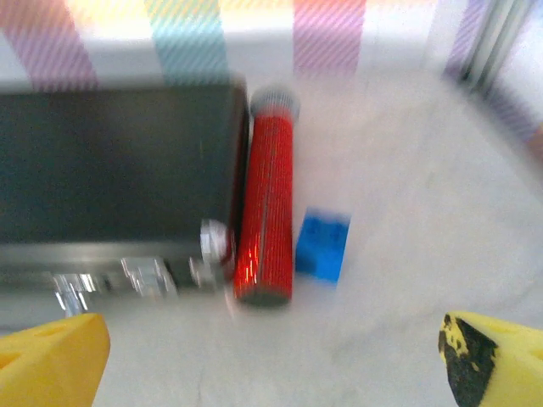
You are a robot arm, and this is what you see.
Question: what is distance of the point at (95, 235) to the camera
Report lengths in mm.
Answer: Estimated at 202 millimeters.

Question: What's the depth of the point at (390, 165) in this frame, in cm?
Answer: Roughly 32.3 centimeters from the viewpoint.

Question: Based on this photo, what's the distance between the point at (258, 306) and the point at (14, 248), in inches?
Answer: Looks like 6.1 inches.

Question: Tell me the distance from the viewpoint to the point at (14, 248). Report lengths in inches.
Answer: Its depth is about 7.9 inches.

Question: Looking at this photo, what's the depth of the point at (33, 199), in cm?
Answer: It's roughly 22.4 centimeters from the lens.

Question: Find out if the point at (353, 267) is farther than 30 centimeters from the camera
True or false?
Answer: False.

